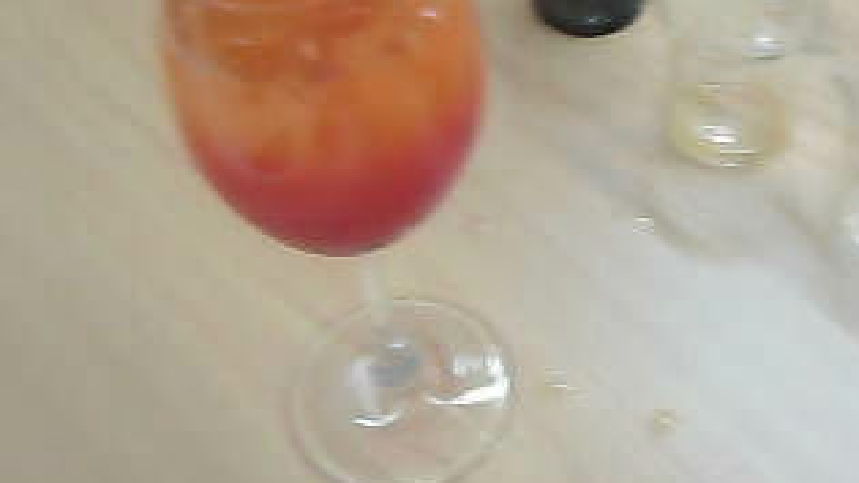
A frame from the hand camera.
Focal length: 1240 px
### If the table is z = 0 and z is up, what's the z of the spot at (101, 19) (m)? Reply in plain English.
It's 0.000 m up.

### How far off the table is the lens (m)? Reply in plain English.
The camera is at 0.365 m.

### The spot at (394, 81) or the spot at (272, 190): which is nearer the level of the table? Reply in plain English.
The spot at (272, 190) is lower.

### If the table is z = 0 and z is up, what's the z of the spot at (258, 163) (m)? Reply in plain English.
It's 0.163 m up.

